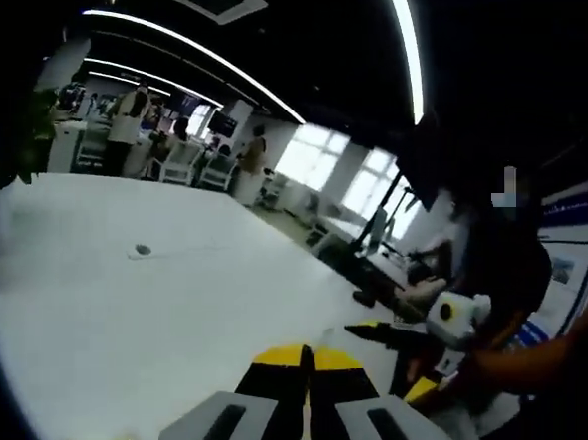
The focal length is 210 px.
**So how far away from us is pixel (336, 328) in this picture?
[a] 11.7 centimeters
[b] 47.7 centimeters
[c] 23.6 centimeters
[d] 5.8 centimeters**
b

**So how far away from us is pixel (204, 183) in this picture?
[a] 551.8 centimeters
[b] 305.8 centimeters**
b

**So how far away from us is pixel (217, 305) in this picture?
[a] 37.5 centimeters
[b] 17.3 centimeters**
a

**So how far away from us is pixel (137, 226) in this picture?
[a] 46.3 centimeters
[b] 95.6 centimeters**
a

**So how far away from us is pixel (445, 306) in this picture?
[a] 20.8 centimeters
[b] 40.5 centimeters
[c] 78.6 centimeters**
a

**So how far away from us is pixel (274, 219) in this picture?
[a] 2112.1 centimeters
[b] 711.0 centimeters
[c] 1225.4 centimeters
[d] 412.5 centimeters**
d

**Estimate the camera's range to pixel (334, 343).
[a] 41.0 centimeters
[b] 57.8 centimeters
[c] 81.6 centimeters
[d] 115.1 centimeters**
a

